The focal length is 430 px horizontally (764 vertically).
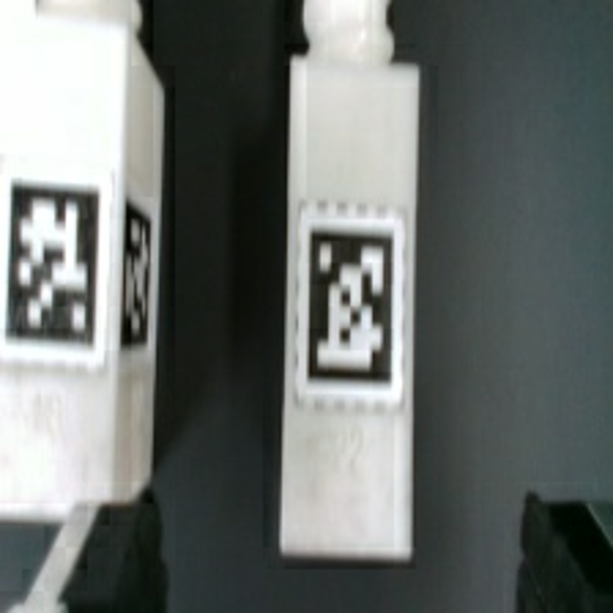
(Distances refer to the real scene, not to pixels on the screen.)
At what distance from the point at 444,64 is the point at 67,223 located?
0.354ft

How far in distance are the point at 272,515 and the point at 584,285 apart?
0.10 m

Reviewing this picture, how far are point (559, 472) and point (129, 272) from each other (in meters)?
0.13

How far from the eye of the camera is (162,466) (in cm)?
12.7

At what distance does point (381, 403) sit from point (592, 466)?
0.08 meters

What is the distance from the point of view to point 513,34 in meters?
0.14

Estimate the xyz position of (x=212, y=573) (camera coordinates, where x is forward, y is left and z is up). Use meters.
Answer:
(0.126, 0.029, -0.045)

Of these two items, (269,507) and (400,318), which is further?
(269,507)

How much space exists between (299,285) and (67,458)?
56mm

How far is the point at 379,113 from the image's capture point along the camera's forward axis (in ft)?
0.34

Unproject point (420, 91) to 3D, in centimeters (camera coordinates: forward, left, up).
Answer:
(13.4, -3.4, 3.7)

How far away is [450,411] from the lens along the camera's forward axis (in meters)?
0.13

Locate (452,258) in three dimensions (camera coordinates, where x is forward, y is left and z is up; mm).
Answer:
(133, -44, 7)

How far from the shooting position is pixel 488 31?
0.444 ft

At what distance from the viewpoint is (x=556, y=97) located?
13.6 centimetres

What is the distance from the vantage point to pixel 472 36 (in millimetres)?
135

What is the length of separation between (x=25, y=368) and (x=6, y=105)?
1.33 inches

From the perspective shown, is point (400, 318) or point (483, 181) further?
point (483, 181)

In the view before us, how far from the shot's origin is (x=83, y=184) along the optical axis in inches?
3.89

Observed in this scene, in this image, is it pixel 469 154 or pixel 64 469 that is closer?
pixel 64 469

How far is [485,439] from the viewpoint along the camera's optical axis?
13.2 cm
